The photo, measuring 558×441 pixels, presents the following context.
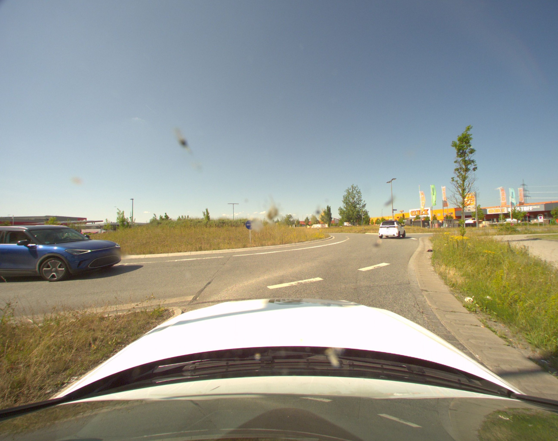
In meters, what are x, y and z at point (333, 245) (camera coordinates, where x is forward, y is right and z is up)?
(12.29, 2.95, -1.55)

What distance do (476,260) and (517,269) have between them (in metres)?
0.83

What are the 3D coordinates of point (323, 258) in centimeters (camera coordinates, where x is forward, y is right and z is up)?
(817, 161, -153)

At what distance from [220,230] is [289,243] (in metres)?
6.26

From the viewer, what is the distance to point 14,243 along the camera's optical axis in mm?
5914

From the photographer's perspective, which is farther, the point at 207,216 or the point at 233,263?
the point at 207,216

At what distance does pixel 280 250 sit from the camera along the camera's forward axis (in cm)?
1086

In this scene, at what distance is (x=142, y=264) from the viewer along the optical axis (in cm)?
794

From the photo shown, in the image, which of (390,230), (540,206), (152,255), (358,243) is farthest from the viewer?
(540,206)

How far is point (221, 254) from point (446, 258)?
344 inches

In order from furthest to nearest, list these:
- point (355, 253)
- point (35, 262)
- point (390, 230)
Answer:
point (390, 230) > point (355, 253) > point (35, 262)

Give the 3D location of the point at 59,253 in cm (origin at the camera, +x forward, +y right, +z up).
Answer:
(616, -660, -99)

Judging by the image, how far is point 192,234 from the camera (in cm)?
1453

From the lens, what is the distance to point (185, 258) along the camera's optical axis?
903cm

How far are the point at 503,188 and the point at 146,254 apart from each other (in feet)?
239

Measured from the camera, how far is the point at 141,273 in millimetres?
6619

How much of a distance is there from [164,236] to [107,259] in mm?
7216

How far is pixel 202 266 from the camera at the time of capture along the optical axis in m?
7.28

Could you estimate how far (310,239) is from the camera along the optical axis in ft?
48.8

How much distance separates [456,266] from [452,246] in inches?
52.9

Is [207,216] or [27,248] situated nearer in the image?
[27,248]

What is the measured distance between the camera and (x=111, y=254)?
24.7ft

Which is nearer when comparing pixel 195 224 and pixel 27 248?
pixel 27 248
